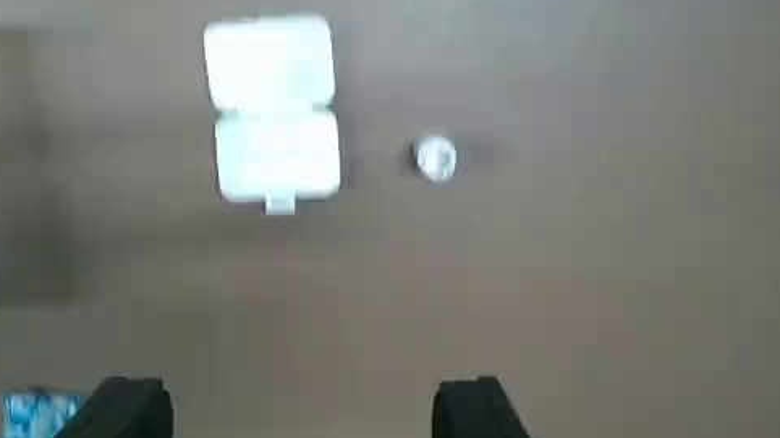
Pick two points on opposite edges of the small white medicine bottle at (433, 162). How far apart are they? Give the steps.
Physical size ≈ 4.1 cm
Opposite edges: (433, 134), (433, 181)
Size in the image = 181 − 134 = 47 px
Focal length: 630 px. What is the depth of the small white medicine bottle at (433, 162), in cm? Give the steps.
Distance from the camera = focal length × physical size / size in the image = 630 × 4.1 / 47 = 55.0 cm
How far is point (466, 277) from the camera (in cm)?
61.3
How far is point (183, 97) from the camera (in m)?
0.571
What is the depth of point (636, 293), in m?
0.616
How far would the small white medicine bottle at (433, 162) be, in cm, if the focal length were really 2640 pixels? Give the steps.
Distance from the camera = focal length × physical size / size in the image = 2640 × 4.1 / 47 = 230.3 cm
